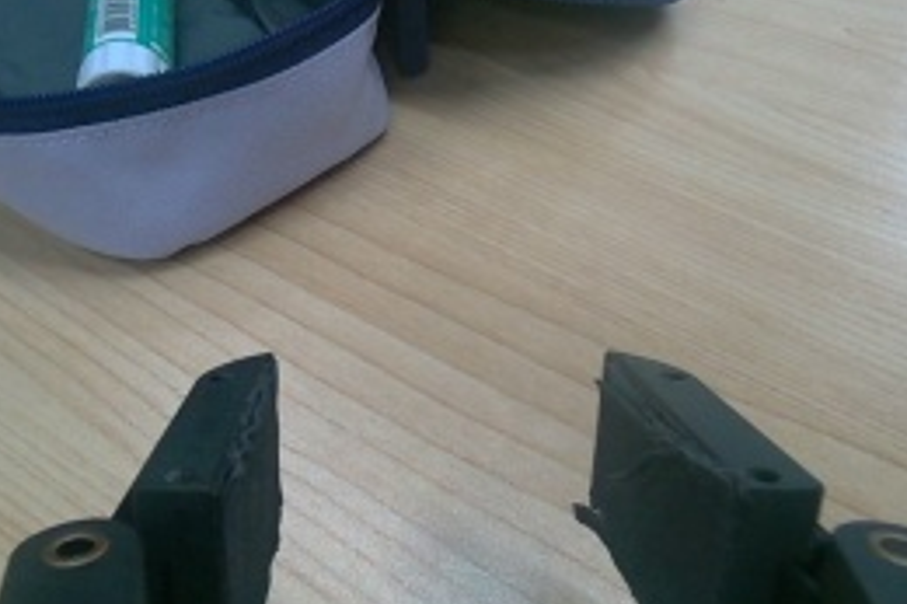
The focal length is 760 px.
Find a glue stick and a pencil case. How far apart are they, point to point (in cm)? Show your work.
Glue stick: at (134, 22), depth ~ 20.5 cm
Pencil case: at (137, 162), depth ~ 16.7 cm
Gap across the image ~ 5.0 cm
Depth gap = 20.5 - 16.7 = 3.8 cm
Total distance = sqrt(gap across the image**2 + depth gap**2) = sqrt(5.0**2 + 3.8**2) = 6.3 cm
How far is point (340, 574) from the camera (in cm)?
13.4
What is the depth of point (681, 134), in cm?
20.1
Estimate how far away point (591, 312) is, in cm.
16.6
